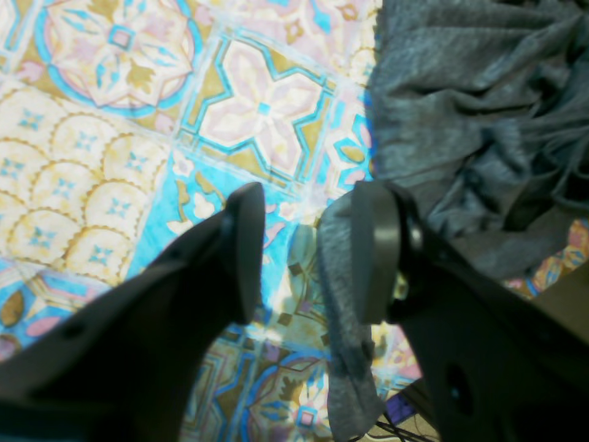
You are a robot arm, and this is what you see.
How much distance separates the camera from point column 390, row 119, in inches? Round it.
9 in
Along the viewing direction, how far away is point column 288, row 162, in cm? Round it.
23 cm
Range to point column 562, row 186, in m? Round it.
0.23 m
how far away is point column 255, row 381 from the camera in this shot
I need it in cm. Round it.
22 cm
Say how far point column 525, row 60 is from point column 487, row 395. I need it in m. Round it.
0.27 m
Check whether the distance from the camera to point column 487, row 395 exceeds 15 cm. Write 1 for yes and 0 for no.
0
